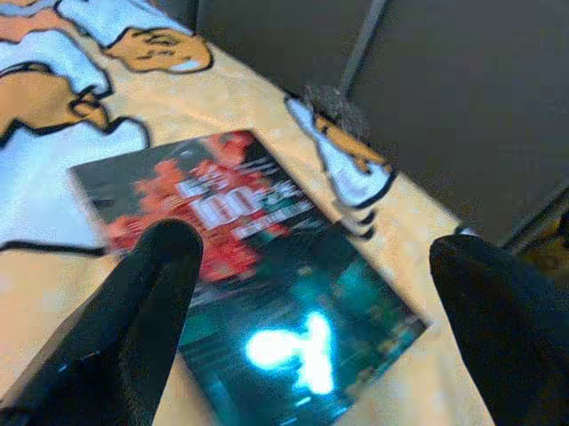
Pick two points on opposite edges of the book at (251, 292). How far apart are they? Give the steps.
Actual size ~ 20.3 cm
Opposite edges: (131, 153), (350, 405)
Apparent size = sqrt((350 - 131)**2 + (405 - 153)**2) = 334 px
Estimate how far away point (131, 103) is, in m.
0.293
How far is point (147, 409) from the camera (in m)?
0.071
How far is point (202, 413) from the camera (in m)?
0.155
